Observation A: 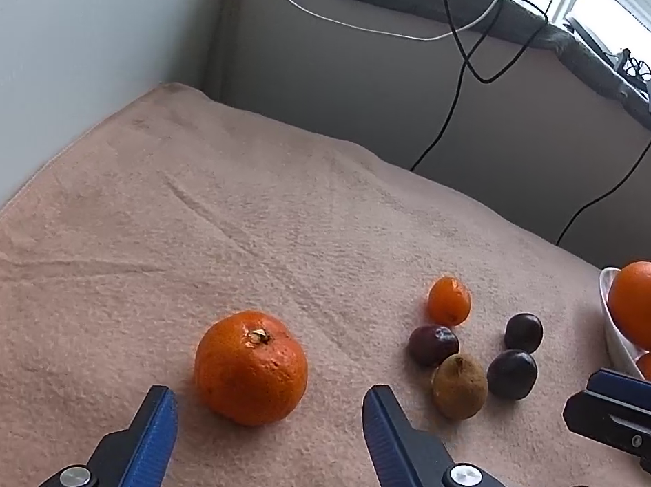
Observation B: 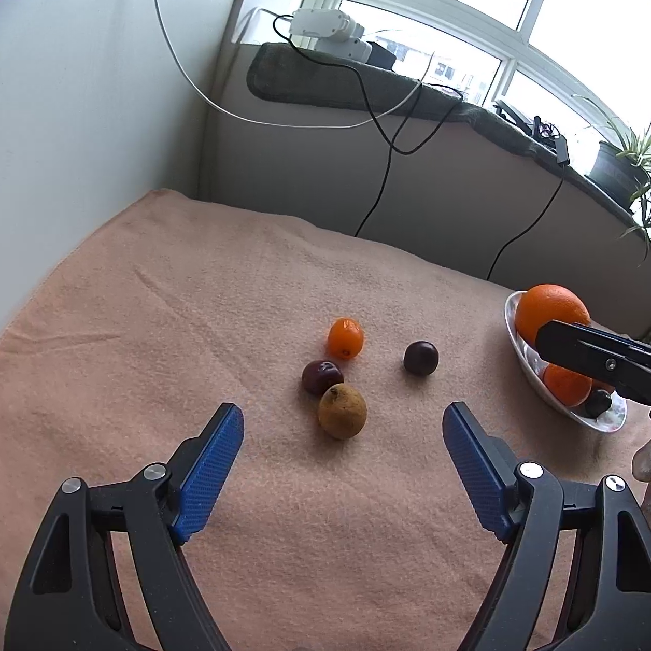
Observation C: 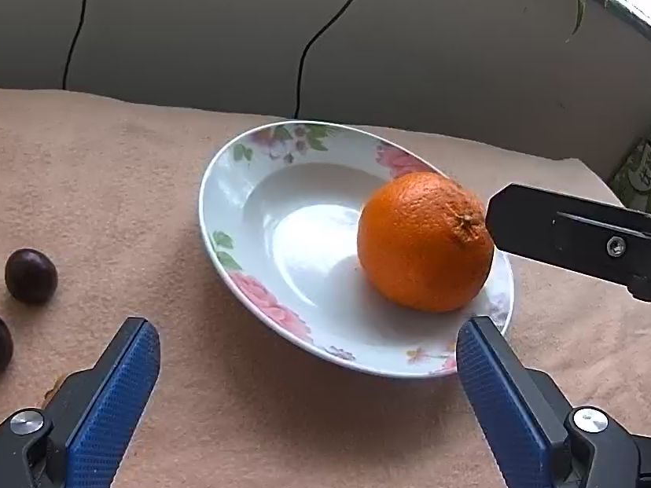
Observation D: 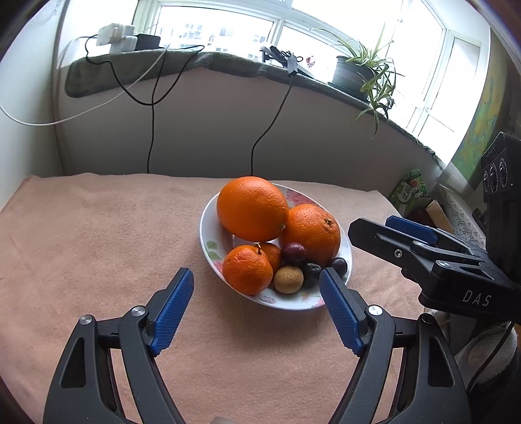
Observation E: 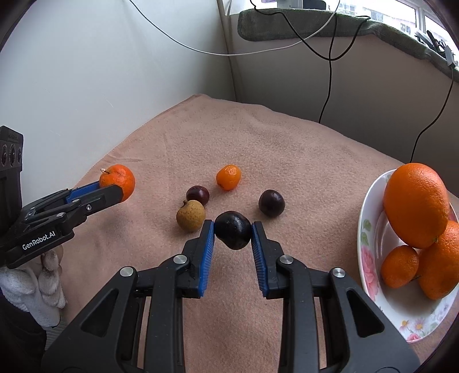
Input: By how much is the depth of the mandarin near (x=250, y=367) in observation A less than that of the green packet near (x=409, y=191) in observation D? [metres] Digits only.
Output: 0.533
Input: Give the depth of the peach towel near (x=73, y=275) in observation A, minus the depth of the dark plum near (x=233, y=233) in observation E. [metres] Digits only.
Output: 0.060
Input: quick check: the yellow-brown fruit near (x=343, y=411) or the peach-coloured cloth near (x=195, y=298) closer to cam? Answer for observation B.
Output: yellow-brown fruit
